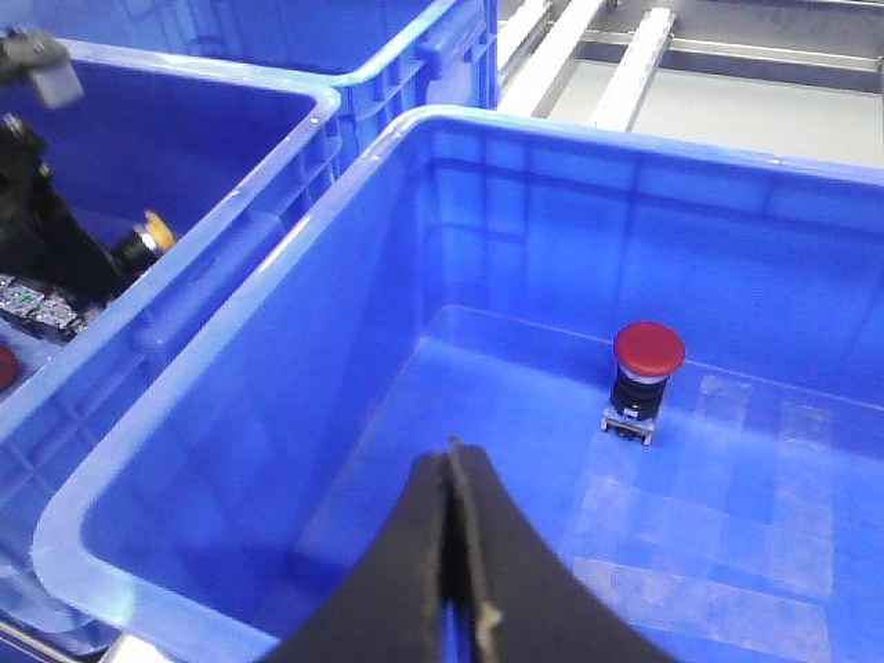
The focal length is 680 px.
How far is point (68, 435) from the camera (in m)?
0.295
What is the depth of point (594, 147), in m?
0.388
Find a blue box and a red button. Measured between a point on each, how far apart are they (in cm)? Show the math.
Blue box: at (394, 55), depth ≈ 48.7 cm
Red button: at (649, 348), depth ≈ 38.4 cm
Gap in the image plane ≈ 25.3 cm
Depth gap = 48.7 - 38.4 = 10.3 cm
Straight-line distance = √(gap in the image plane² + depth gap²) = √(25.3² + 10.3²) = 27.3 cm
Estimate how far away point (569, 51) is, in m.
0.834
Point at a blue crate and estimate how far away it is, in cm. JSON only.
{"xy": [452, 293], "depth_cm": 51.3}
